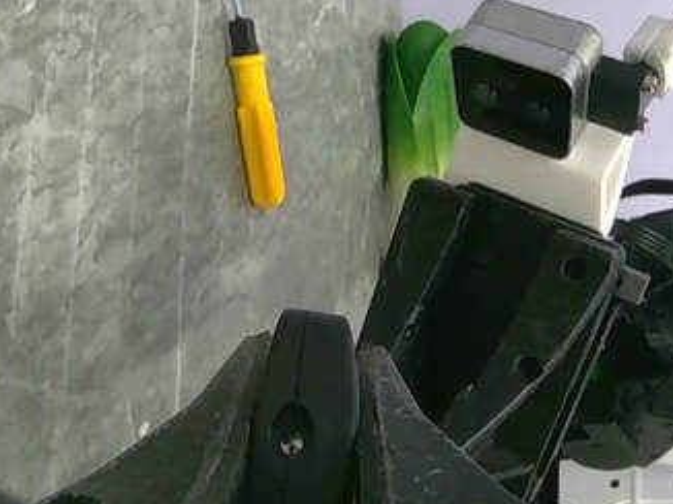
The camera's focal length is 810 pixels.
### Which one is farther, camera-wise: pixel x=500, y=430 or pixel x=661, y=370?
pixel x=661, y=370

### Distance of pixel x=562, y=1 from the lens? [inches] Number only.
29.6

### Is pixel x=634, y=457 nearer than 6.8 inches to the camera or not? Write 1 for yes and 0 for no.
0

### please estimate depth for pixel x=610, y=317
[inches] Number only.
9.9

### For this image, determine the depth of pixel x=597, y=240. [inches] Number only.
9.5

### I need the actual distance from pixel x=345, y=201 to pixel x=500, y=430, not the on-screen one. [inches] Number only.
14.0

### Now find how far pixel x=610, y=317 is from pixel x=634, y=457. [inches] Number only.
5.8

